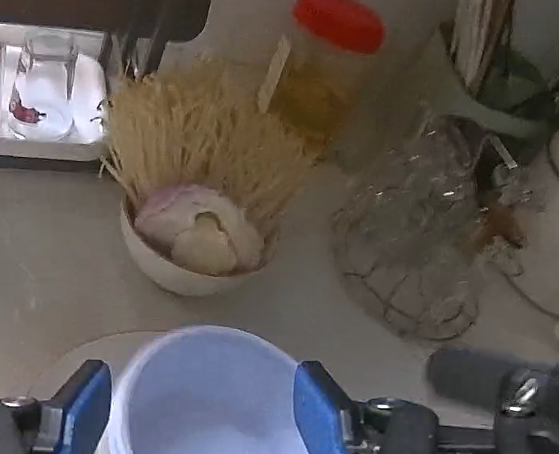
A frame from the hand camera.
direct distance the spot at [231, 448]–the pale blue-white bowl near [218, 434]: 12 millimeters
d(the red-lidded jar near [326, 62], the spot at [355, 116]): 88 millimeters
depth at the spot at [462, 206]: 467 millimeters
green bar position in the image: not visible
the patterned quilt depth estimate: can't see any patterned quilt
